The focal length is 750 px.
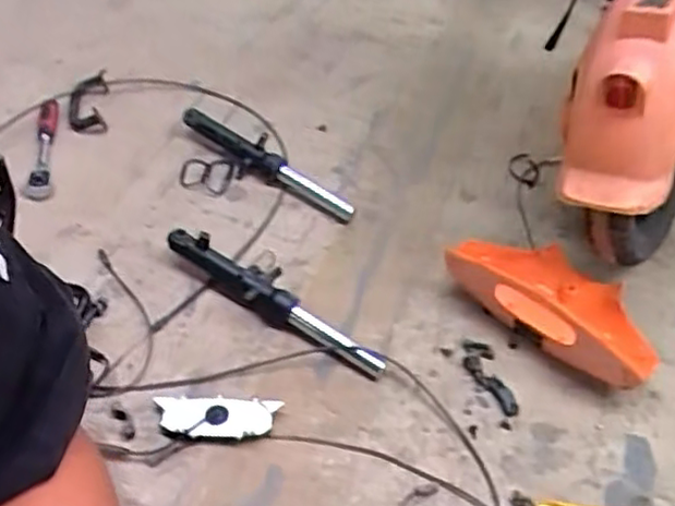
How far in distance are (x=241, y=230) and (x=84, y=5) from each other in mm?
626

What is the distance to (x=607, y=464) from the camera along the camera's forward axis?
87.7 cm

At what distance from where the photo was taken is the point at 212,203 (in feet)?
3.486

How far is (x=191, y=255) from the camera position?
0.977 metres

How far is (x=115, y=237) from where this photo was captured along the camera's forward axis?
1.035 metres

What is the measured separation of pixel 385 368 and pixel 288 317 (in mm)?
136

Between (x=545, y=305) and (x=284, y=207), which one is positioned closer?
(x=545, y=305)

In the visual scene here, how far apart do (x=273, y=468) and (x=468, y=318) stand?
32.1cm

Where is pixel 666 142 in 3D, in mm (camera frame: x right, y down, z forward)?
(371, -125, 856)

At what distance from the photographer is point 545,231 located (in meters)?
1.086

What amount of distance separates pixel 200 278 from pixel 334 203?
22.0 centimetres

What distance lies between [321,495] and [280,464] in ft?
0.185

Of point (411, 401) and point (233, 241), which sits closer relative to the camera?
point (411, 401)

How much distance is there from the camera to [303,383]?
90.4 centimetres

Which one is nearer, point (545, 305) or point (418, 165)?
point (545, 305)

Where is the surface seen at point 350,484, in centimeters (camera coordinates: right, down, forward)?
(1.4, 25.8, 83.2)

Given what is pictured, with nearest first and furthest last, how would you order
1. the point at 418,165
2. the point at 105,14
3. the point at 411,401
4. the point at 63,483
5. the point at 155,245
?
the point at 63,483
the point at 411,401
the point at 155,245
the point at 418,165
the point at 105,14

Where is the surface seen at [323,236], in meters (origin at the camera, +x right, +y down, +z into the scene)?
(-0.020, -0.024, 1.045)

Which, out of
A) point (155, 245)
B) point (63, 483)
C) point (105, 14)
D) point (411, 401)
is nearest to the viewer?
point (63, 483)

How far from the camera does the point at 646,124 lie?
0.834m

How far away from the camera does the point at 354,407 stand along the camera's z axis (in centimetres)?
89.1

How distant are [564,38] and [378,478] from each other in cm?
68.5

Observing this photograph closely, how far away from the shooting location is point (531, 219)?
107.2 cm
